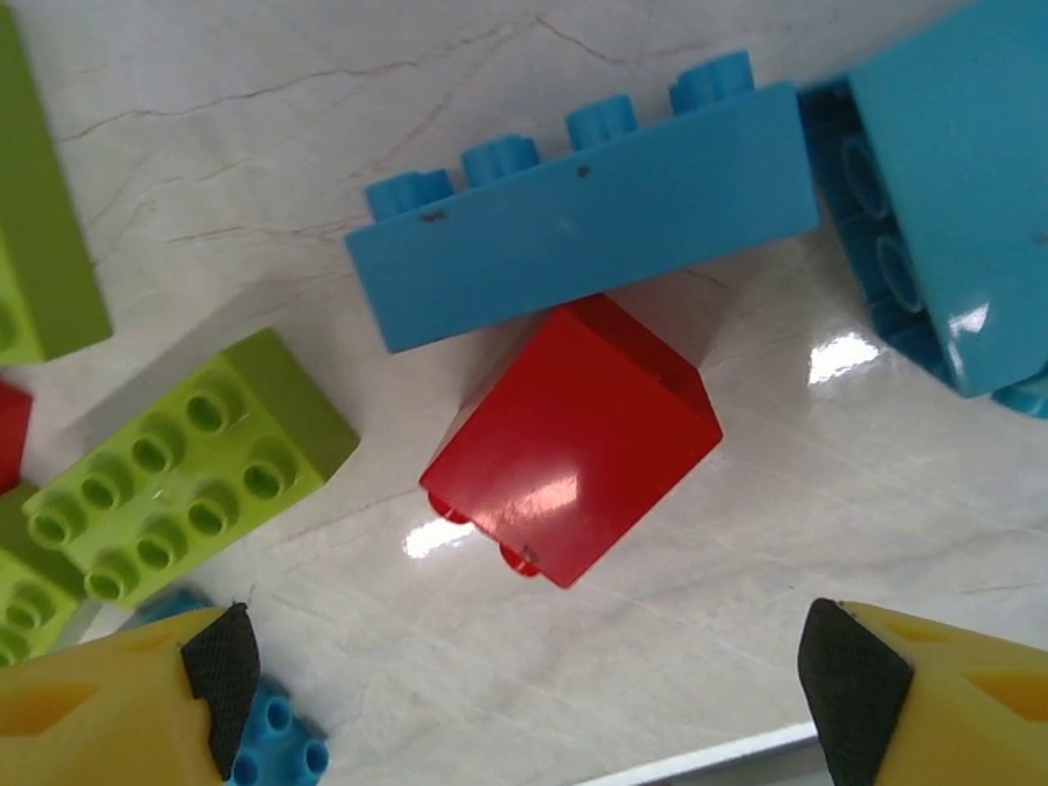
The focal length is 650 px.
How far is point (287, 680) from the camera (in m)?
0.168
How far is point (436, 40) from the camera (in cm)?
11.0
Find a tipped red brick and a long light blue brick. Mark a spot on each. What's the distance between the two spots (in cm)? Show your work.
Tipped red brick: at (573, 433), depth ≈ 9.8 cm
Long light blue brick: at (582, 221), depth ≈ 8.7 cm
Gap across the image ≈ 2.9 cm
Depth gap = 9.8 − 8.7 = 1.1 cm
Straight-line distance = √(gap across the image² + depth gap²) = √(2.9² + 1.1²) = 3.1 cm
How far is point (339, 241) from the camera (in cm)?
12.5
